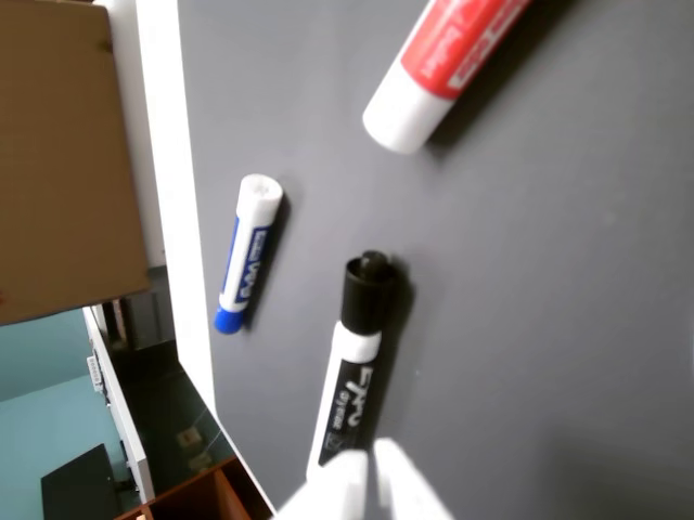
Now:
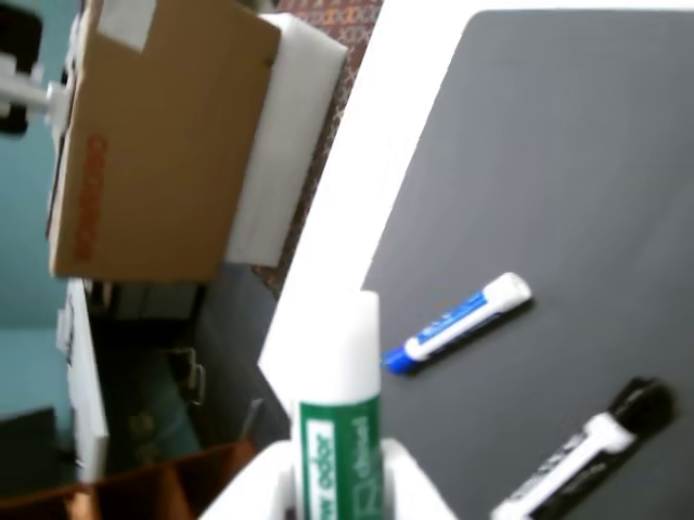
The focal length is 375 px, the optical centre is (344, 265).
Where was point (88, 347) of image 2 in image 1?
[115, 382]
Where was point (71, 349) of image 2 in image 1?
[105, 388]
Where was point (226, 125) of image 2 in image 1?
[85, 122]
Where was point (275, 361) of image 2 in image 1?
[186, 351]
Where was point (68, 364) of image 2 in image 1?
[108, 402]
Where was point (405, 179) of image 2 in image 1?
[188, 113]
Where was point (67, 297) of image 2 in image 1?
[90, 343]
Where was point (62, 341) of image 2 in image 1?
[97, 384]
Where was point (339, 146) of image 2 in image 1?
[151, 103]
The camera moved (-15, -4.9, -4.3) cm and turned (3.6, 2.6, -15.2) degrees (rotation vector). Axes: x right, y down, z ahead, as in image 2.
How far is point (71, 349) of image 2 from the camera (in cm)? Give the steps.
Match in image 1: (105, 388)
Lens distortion: small
Corrected for the turn = (105, 388) rotated by (-3.6, -2.6, 15.2) degrees = (47, 345)
Parallax in x = 47 − 71 = -24 px
Pixels from centre = 47 − 344 = -297 px
Depth = (focal length × move right − pixels from centre × move ahead) ÷ parallax = (375 × (-15) − (-297) × (-4.3)) ÷ (-24) = (-5625 − 1277.1) ÷ (-24) = -6902.1 ÷ (-24) = 287.6 cm
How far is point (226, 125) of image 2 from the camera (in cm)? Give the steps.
Match in image 1: (85, 122)
Lens distortion: small
Corrected for the turn = (85, 122) rotated by (-3.6, -2.6, 15.2) degrees = (111, 80)
Parallax in x = 111 − 226 = -115 px
Pixels from centre = 111 − 344 = -233 px
Depth = (focal length × move right − pixels from centre × move ahead) ÷ parallax = (375 × (-15) − (-233) × (-4.3)) ÷ (-115) = (-5625 − 1001.9) ÷ (-115) = -6626.9 ÷ (-115) = 57.6 cm
